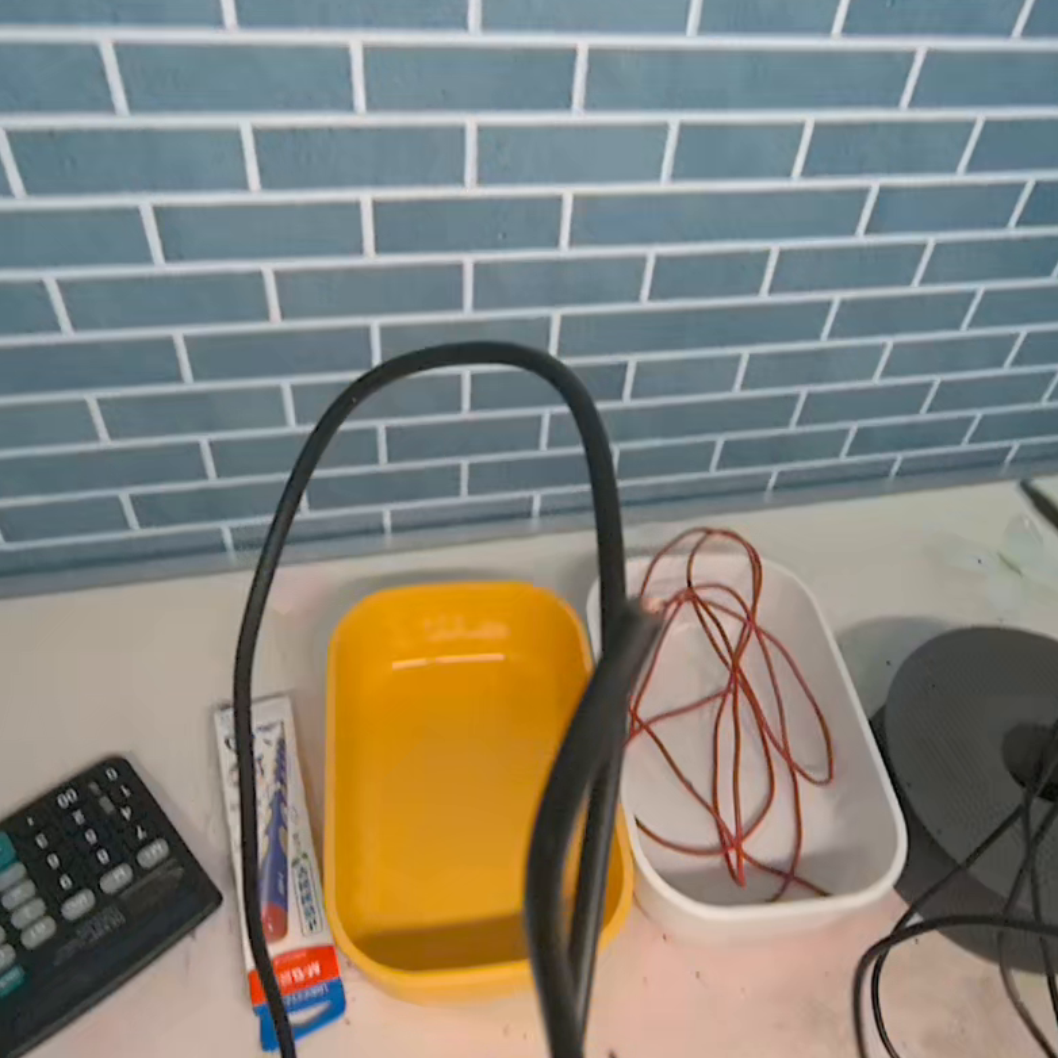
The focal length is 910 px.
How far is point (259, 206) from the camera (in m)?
0.537
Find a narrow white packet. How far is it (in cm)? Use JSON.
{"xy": [288, 828], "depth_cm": 54.6}
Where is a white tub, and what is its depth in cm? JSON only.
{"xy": [847, 812], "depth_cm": 58.0}
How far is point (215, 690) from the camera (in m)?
0.619
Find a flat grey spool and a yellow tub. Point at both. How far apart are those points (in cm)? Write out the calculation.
Flat grey spool: pixel (959, 713), depth ≈ 58.2 cm
Yellow tub: pixel (439, 769), depth ≈ 59.3 cm
Offset across the image ≈ 33.7 cm
Depth offset = 59.3 − 58.2 = 1.1 cm
Total distance = √(offset across the image² + depth offset²) = √(33.7² + 1.1²) = 33.7 cm
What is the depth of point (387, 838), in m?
0.562
